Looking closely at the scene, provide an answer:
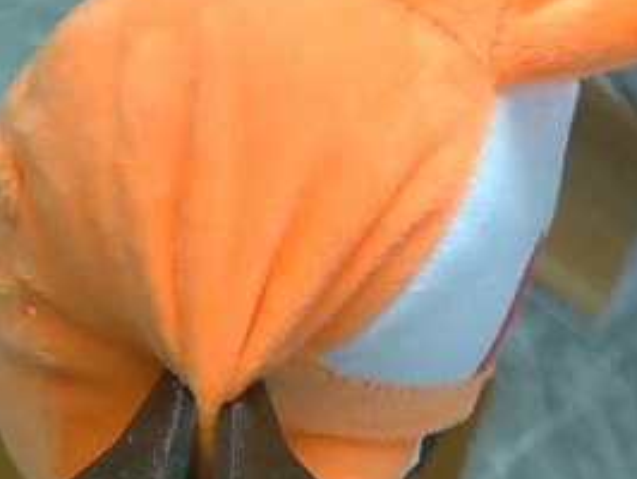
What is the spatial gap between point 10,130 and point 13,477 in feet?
0.64

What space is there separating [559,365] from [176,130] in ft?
1.31

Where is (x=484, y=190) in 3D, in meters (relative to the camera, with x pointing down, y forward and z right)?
(-0.007, 0.142, 0.024)

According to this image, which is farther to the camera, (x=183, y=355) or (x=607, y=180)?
(x=607, y=180)

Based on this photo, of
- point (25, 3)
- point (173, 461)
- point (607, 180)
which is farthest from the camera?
point (607, 180)

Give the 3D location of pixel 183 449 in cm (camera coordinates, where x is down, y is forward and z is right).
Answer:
(2.3, 10.3, -1.5)

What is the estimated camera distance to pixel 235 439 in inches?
4.20

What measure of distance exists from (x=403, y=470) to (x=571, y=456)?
0.32 metres

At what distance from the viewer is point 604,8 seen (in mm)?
144

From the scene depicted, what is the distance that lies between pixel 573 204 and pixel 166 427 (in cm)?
47.4

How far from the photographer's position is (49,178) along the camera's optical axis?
0.14 metres

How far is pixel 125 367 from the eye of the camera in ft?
0.46

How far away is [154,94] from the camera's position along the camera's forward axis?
0.436 ft

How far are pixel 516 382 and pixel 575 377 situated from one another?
0.04 meters

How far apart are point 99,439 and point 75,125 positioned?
0.05 meters

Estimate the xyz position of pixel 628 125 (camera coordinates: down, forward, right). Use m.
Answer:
(-0.072, 0.619, 0.197)

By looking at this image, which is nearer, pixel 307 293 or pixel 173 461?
pixel 173 461

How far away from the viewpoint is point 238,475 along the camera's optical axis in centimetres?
9.5

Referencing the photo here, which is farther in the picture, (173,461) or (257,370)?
(257,370)

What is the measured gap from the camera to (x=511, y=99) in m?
0.15

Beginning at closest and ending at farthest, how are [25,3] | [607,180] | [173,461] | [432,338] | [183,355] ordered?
[173,461] → [183,355] → [432,338] → [25,3] → [607,180]

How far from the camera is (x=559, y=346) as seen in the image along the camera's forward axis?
19.82 inches

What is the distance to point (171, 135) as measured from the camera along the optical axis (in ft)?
0.43
